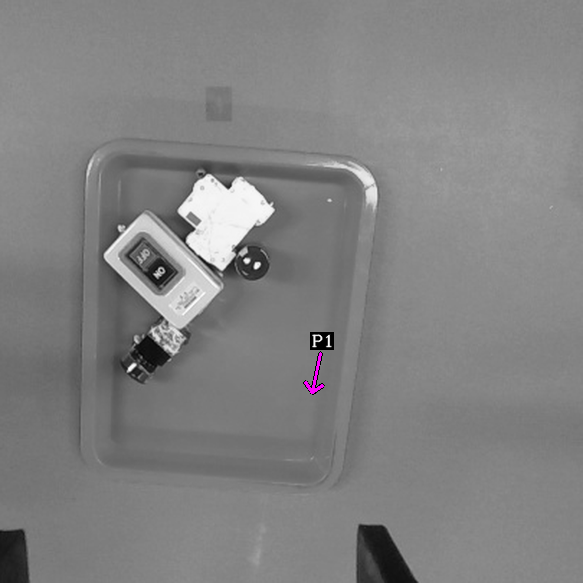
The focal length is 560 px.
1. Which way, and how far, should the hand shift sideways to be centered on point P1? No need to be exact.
My estimate is 9 centimetres right.
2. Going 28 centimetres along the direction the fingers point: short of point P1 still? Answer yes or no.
yes
